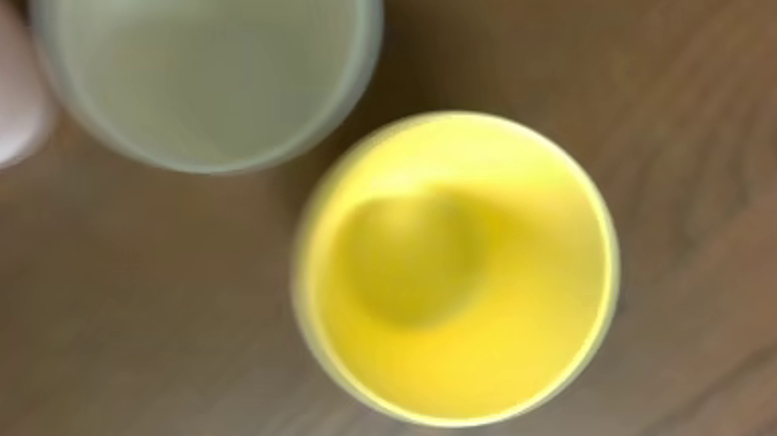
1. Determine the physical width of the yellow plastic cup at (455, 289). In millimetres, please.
78 mm
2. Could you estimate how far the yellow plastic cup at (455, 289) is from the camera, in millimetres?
240 mm
